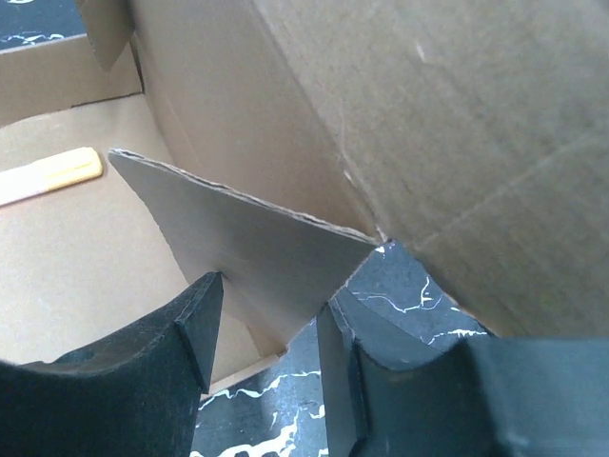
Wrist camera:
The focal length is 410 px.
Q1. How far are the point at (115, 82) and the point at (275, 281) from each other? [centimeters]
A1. around 27.9 centimeters

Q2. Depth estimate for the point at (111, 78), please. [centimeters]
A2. around 31.4 centimeters

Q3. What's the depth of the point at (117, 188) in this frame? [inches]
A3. around 12.5 inches

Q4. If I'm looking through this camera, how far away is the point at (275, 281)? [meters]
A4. around 0.116 meters

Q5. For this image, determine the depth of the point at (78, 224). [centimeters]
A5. around 29.9 centimeters

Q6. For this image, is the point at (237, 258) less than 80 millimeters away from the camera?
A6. no

